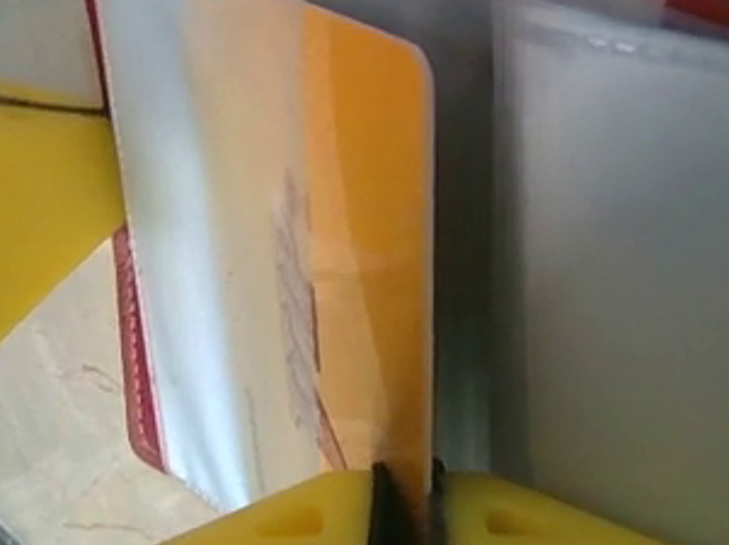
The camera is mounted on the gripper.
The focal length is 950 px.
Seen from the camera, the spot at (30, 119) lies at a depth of 13.3 cm.
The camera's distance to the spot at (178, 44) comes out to 11.6 cm.
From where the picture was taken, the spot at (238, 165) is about 11.1 cm away.
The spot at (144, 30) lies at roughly 12.1 cm from the camera.
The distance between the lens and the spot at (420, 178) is 7.8 cm.
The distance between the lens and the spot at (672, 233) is 6.7 cm.
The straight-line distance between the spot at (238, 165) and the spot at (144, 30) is 2.5 cm.
